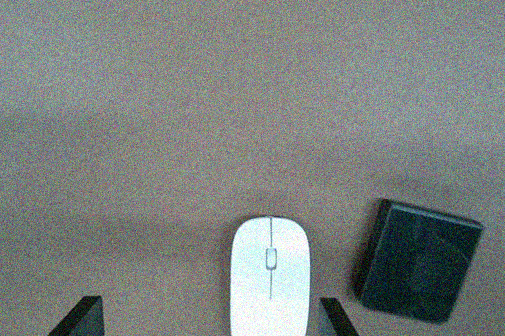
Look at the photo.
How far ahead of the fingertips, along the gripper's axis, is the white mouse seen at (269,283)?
roughly 9.5 cm
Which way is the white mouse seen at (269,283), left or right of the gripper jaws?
right
